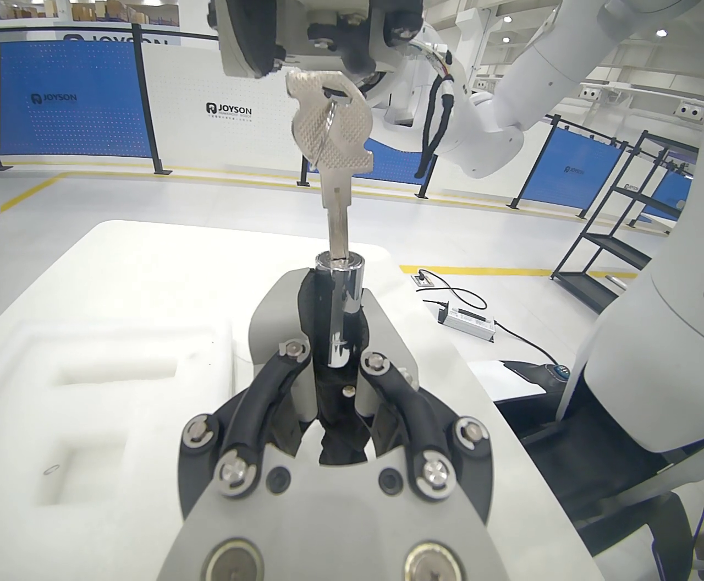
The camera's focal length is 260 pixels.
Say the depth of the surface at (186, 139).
Around 248.1 cm.
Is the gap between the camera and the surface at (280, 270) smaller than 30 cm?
no
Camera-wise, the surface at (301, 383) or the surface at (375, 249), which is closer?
The surface at (301, 383) is closest.
